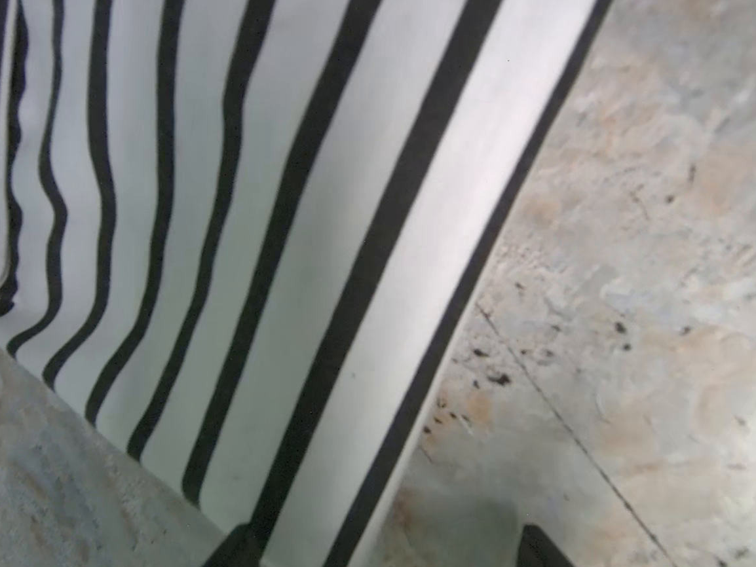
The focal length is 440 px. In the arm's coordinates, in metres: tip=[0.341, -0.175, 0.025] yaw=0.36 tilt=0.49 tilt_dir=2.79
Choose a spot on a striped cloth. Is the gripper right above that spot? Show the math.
Striped cloth: at (179, 122)
Where the gripper would land: (414, 493)
Gap right in the image ≈ -0.059 m
Gap up in the image ≈ 0.086 m
Image right, in the arm's axes = (cos(yaw), sin(yaw)) = (cos(0.36), sin(0.36)) = (0.936, 0.352)
Image up, in the arm's axes = (-sin(yaw), cos(yaw)) = (-0.352, 0.936)
Move = gap right × image right + gap up × image up = -0.059 × (0.936, 0.352) + 0.086 × (-0.352, 0.936) = (-0.085, 0.060) m
Target = tip + move = (0.341, -0.175) + (-0.085, 0.060) = (0.256, -0.115) m
Length of the move = √((-0.085)² + 0.060²) = 0.104 m
Lined up (within 0.02 m)? 0.104 ≥ 0.02, so no
